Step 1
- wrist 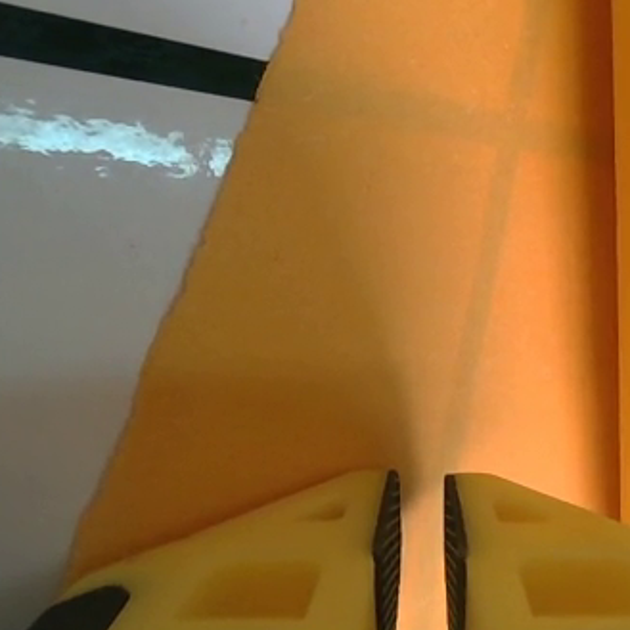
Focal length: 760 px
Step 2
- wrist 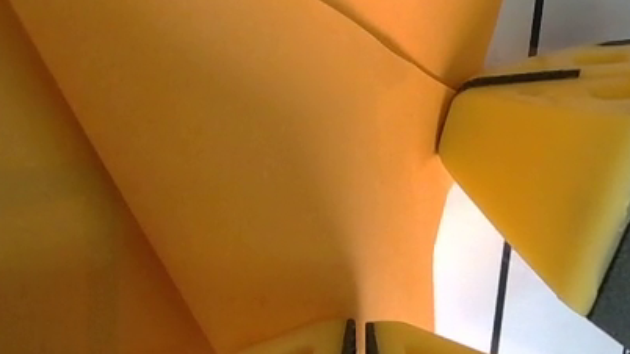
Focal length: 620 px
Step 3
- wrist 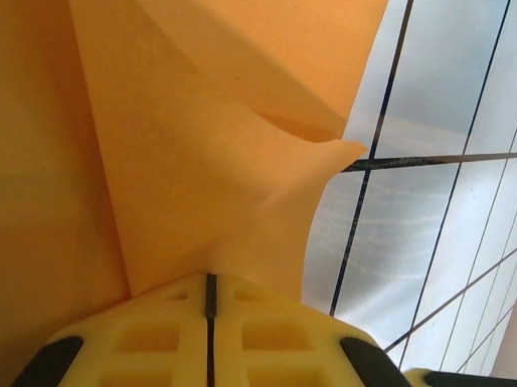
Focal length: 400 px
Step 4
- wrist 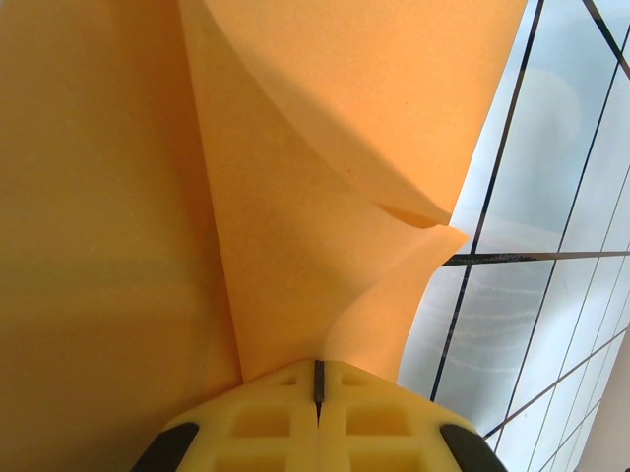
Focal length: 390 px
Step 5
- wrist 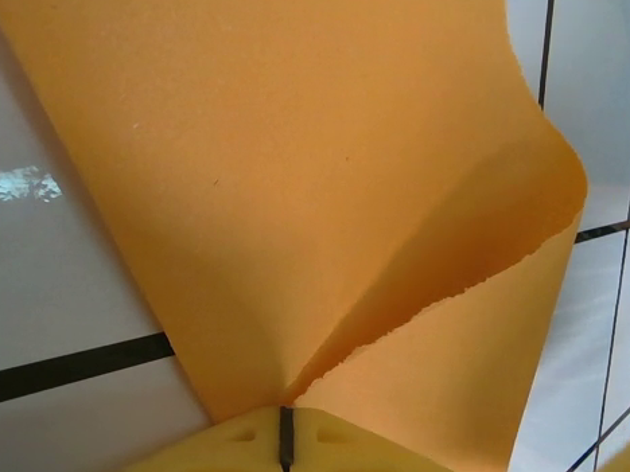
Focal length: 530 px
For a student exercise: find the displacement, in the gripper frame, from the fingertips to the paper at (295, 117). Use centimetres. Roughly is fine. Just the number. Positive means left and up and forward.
0, 5, 2
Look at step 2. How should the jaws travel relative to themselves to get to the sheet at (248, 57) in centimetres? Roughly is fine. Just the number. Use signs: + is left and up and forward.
2, 4, 1
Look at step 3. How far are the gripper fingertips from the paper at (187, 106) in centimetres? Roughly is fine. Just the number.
5
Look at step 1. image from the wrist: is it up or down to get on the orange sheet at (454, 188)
up
